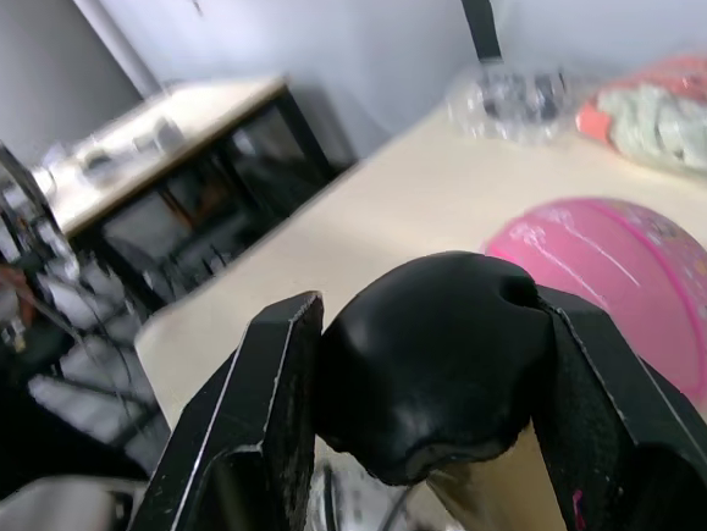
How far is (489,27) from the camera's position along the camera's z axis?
3.179ft

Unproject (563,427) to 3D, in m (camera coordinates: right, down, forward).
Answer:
(0.033, 0.025, 0.073)

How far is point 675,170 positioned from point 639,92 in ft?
0.402

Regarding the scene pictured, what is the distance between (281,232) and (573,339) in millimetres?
806

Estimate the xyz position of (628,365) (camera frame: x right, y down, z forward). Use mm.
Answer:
(38, 14, 64)

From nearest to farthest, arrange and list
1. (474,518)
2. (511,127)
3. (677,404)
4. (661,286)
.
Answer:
(677,404), (474,518), (661,286), (511,127)

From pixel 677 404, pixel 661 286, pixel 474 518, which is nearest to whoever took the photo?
pixel 677 404

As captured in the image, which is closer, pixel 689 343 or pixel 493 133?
pixel 689 343

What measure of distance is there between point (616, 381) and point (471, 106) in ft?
2.538

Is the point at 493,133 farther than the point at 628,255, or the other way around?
the point at 493,133

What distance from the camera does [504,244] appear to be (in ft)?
1.072

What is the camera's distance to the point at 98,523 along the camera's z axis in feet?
0.930

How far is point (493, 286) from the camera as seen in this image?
0.084 meters

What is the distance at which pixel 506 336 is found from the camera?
0.075 metres

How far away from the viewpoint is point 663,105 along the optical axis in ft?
1.723

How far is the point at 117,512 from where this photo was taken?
0.289m

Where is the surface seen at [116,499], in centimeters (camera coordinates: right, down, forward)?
(-14.6, 14.5, 29.4)

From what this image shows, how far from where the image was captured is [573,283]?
0.916 feet

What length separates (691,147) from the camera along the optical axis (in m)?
0.480

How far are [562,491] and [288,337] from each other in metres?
0.049

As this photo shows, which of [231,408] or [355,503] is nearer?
[231,408]

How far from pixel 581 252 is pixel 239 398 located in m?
0.271

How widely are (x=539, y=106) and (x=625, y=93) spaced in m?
0.119
